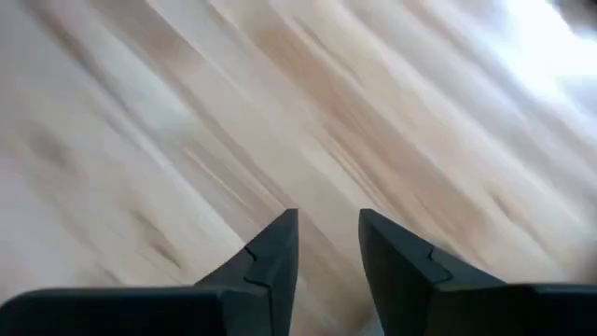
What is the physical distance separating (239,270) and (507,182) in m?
0.288

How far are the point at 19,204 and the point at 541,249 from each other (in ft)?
1.461

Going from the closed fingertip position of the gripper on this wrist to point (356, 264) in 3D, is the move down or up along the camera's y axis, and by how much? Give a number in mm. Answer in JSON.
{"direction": "down", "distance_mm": 62}

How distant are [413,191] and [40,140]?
0.325 m

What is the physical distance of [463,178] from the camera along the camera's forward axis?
0.271m

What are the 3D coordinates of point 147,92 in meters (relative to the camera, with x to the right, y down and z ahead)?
(-0.140, -0.068, 0.269)

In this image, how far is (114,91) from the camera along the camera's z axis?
0.267 metres

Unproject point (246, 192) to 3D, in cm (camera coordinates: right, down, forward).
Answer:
(-4.9, 2.0, 25.8)

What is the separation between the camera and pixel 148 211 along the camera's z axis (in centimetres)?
25.1

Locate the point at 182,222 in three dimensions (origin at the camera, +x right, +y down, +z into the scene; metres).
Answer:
(-0.102, 0.045, 0.251)

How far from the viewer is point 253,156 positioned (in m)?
0.264

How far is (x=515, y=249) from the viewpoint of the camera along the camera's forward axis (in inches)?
10.35

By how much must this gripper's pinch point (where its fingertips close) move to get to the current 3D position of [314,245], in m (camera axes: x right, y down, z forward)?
(-0.002, 0.045, 0.145)

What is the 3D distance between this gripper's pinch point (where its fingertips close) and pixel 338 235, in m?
0.153

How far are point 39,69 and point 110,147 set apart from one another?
9.8 centimetres

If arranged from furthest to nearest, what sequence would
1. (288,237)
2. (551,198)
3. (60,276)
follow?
(551,198) → (60,276) → (288,237)

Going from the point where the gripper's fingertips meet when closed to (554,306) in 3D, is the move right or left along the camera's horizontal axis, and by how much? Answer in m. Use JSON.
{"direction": "right", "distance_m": 0.019}

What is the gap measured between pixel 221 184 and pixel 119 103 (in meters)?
0.117

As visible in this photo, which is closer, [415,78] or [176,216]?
[176,216]

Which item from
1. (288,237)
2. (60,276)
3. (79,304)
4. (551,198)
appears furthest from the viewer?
(551,198)

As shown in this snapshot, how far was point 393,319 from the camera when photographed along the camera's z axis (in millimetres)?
82

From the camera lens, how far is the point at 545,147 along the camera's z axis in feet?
0.921

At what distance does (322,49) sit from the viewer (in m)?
0.285

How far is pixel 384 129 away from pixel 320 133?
0.193 feet

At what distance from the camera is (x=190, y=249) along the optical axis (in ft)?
0.812

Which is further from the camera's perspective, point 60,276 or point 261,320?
point 60,276
